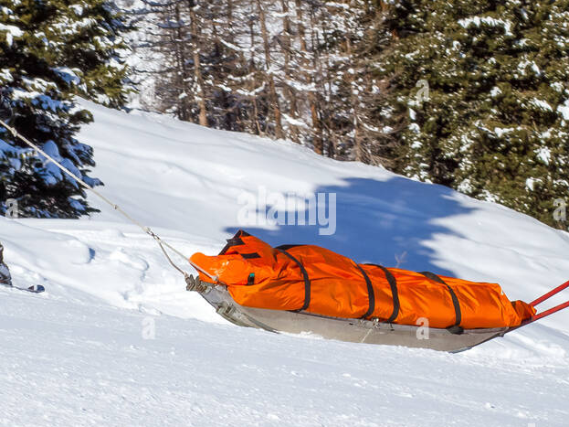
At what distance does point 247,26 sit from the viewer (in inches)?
1971

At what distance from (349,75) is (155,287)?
2399 cm

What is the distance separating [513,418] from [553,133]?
2424 centimetres

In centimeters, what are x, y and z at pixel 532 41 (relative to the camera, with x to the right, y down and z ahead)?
(732, -505, 2847)

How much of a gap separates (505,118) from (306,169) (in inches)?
406

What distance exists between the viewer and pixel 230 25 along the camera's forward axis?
44277 millimetres

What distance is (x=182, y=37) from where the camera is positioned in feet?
148

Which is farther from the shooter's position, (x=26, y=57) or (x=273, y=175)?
(x=273, y=175)

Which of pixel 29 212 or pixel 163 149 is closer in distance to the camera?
pixel 29 212

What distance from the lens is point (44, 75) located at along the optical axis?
632 inches

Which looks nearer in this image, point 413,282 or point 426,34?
point 413,282

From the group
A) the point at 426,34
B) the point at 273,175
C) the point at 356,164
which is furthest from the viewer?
the point at 426,34

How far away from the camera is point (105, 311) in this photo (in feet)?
20.0

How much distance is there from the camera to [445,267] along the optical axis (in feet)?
52.4

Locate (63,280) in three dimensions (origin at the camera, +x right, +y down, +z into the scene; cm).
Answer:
(-167, 50, 722)

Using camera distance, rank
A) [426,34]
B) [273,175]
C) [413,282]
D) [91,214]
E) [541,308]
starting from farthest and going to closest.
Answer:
[426,34] → [273,175] → [91,214] → [541,308] → [413,282]

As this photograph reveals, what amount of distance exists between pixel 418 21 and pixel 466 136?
15.7 ft

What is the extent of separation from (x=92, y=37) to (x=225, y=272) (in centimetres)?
1430

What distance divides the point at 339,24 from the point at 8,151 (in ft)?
62.8

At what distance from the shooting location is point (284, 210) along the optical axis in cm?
1836

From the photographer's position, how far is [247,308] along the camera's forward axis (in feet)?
20.1

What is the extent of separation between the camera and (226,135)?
85.0ft

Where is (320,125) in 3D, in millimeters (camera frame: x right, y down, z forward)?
(1182, -2898, 31927)
